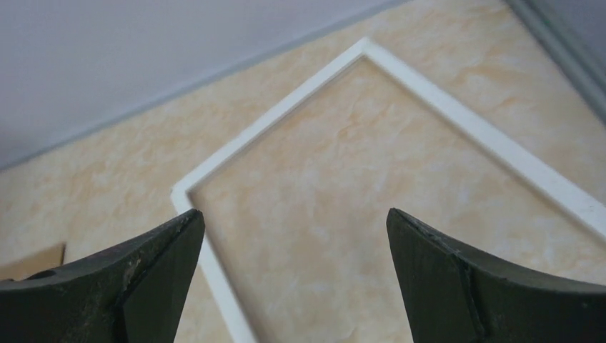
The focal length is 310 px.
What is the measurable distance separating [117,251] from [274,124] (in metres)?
0.340

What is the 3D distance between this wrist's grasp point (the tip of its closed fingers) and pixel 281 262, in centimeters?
20.7

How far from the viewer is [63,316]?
61mm

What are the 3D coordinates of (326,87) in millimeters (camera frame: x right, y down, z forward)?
(31, -116, 418)

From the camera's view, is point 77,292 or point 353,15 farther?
point 353,15

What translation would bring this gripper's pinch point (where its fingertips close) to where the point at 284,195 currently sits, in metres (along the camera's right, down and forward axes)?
(-0.018, 0.006, 0.223)

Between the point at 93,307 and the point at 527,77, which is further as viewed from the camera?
the point at 527,77

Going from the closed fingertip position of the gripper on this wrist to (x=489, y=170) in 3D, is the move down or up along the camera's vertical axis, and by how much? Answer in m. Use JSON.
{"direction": "up", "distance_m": 0.024}

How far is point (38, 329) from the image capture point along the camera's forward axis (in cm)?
5.6

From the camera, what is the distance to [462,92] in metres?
0.352

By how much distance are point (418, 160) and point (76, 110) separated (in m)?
0.568

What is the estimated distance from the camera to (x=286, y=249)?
34.4 centimetres

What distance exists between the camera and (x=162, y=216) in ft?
1.372

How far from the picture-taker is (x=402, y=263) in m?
0.129

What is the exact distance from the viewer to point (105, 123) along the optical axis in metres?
0.543

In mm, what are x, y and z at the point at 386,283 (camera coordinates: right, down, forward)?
(80, 106, 299)

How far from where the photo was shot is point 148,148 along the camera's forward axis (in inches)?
18.90

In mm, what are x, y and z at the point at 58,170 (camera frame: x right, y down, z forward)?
(-427, -6, 531)

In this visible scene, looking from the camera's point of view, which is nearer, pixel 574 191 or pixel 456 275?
pixel 456 275

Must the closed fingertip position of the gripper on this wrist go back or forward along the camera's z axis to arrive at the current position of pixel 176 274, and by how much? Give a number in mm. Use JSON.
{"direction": "back", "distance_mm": 33}

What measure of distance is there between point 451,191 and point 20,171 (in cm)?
72.4

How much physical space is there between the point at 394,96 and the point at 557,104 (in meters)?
0.165

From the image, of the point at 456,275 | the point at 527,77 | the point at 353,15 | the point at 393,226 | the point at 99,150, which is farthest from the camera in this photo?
the point at 99,150

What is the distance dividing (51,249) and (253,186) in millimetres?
336

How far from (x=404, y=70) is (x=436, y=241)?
0.328 m

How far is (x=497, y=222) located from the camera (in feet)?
0.949

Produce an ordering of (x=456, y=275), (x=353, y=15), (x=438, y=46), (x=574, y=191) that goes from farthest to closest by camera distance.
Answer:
(x=353, y=15) > (x=438, y=46) > (x=574, y=191) > (x=456, y=275)
